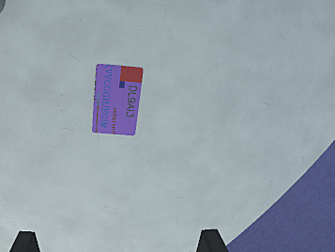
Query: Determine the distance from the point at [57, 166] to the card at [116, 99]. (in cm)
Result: About 12.1 centimeters
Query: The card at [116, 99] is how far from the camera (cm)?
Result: About 31.7 centimeters
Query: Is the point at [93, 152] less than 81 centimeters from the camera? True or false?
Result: True
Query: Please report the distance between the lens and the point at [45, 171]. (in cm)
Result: About 33.6 centimeters
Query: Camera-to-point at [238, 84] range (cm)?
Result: About 33.8 centimeters
